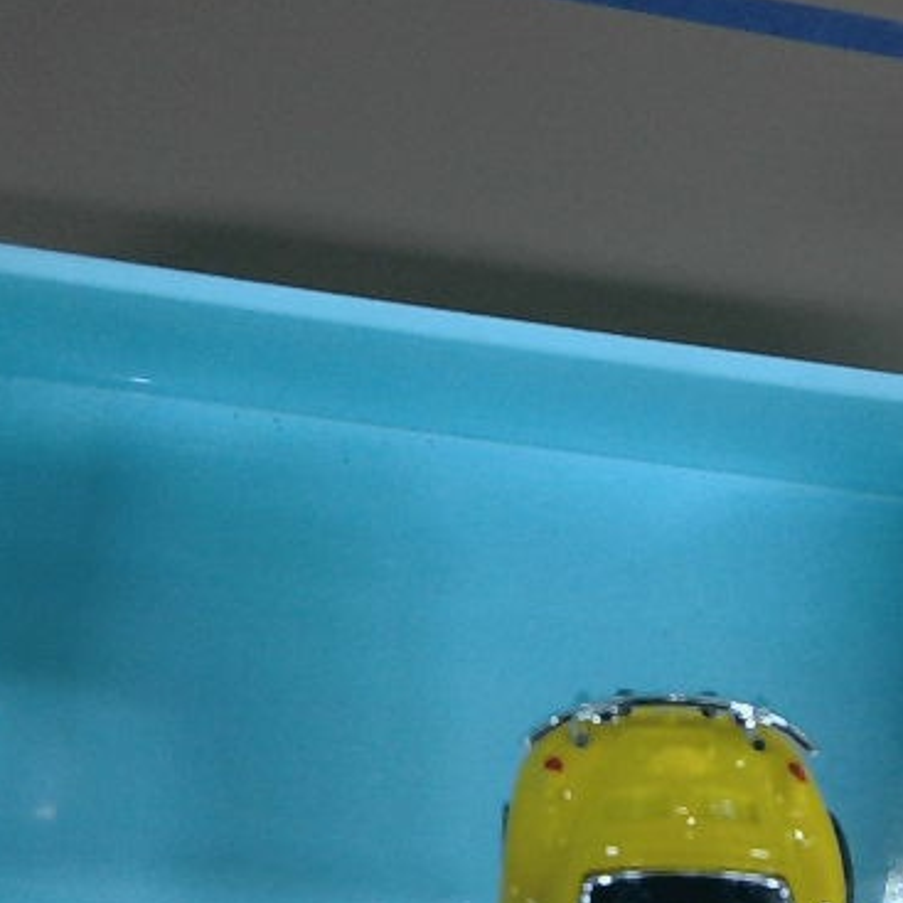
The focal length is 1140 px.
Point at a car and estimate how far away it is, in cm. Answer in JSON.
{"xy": [675, 896], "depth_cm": 12.2}
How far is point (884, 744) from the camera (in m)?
0.262
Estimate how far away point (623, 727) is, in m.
0.139
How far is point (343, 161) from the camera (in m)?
0.258
